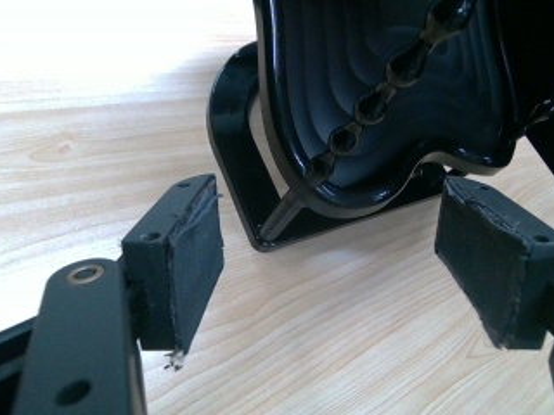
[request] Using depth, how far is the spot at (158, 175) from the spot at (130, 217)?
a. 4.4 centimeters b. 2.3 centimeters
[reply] a. 4.4 centimeters
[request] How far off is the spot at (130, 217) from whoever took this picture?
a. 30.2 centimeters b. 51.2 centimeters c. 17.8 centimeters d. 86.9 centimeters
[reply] a. 30.2 centimeters
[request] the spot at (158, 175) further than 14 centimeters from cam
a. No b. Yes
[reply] b. Yes
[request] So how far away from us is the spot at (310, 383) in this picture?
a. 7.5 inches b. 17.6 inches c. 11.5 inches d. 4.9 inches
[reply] c. 11.5 inches
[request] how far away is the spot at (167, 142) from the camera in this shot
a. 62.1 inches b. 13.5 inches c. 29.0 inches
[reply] b. 13.5 inches
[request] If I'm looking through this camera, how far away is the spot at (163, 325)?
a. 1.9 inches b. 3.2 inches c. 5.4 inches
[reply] b. 3.2 inches
